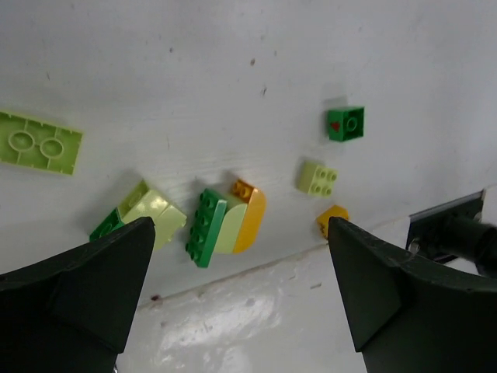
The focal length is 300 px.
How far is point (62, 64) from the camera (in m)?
0.199
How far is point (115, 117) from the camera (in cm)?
22.3
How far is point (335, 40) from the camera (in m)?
0.296
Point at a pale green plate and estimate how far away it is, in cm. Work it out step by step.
Location: (40, 142)
Edges: (32, 167), (42, 121)
Apparent span = √((42 - 32)² + (167 - 121)²) = 47 px
Real span ≈ 3.0 cm
Distance from the camera = focal length · real span / apparent span = 300 · 3.0 / 47 = 19.1 cm
